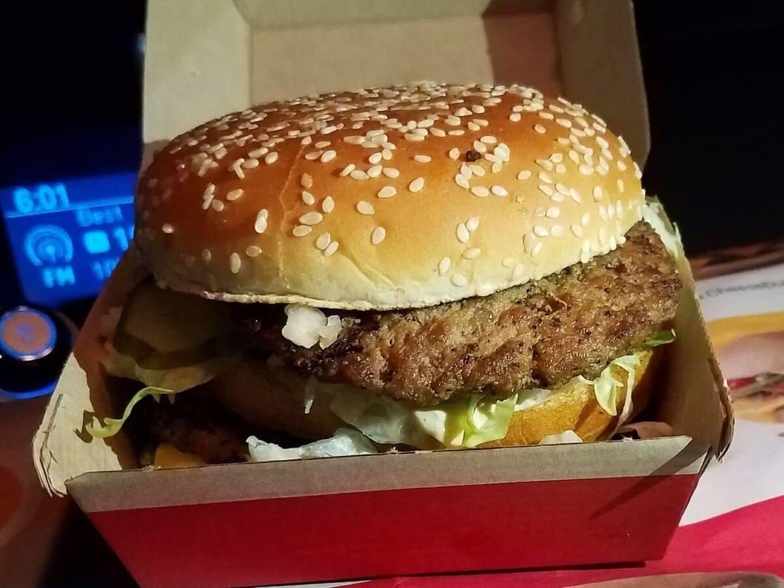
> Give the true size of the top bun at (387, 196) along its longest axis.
9.2cm
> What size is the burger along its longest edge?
10.9cm
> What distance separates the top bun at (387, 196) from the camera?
19.6cm
